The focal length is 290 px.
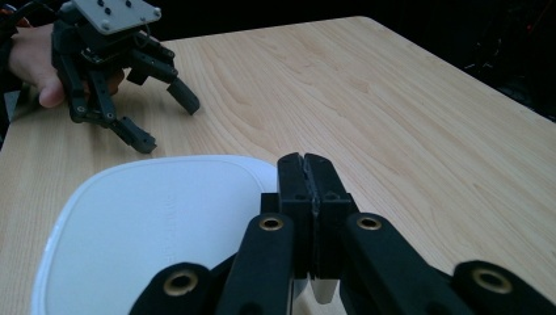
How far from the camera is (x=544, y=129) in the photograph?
347mm

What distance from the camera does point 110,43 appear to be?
25.7 cm

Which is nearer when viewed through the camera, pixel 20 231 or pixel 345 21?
pixel 20 231

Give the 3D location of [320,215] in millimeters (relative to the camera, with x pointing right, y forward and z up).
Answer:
(12, 78, -16)

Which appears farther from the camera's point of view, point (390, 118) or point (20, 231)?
point (390, 118)

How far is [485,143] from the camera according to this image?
323mm

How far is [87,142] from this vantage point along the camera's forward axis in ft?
0.97

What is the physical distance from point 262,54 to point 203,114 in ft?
0.57

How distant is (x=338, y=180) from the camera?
9.0 cm

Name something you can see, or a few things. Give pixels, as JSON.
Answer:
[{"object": "lid", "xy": [150, 230]}]

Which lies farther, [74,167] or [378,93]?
[378,93]

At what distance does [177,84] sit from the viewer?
0.32m

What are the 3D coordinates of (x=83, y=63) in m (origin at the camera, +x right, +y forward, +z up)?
(-0.181, 0.264, 0.087)

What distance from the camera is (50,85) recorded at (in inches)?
10.51

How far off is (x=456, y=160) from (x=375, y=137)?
8.7 cm

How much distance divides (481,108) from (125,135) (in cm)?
43.0

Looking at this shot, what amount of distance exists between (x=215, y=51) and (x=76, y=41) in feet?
0.74

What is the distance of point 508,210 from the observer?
0.844ft
